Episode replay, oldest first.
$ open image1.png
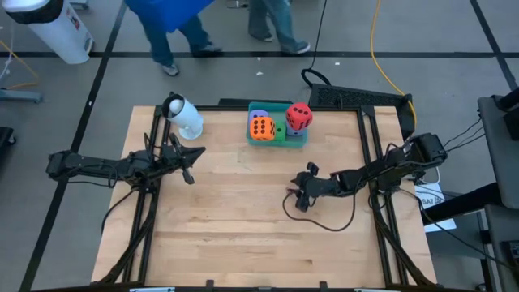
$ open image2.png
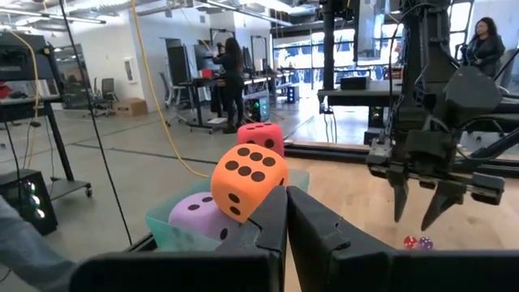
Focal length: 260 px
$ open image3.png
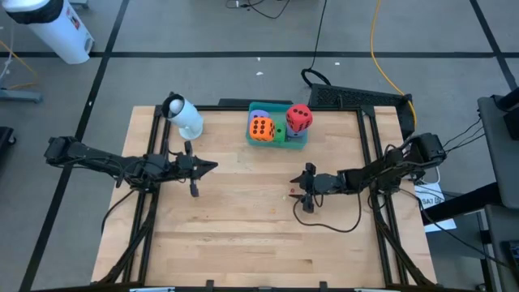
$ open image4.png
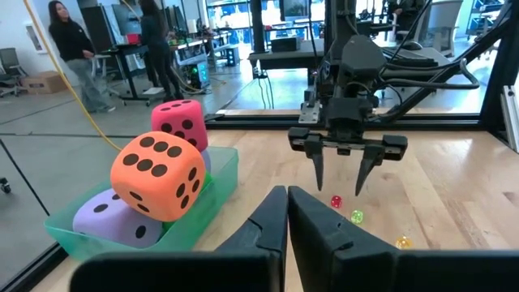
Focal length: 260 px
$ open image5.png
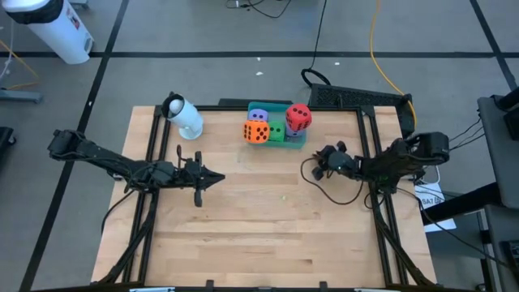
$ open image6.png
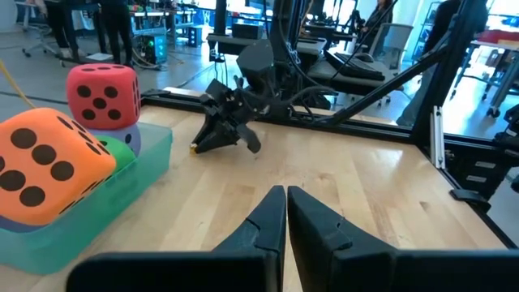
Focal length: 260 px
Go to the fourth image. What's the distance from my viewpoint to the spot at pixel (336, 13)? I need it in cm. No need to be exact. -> Roughly 48 centimetres.
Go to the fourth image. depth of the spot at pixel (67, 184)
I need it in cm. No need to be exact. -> Roughly 213 centimetres.
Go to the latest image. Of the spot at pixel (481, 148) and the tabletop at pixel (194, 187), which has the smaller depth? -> The tabletop at pixel (194, 187).
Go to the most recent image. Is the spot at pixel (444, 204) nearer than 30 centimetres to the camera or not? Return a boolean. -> False
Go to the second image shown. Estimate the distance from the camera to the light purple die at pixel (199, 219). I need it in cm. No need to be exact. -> Roughly 36 centimetres.
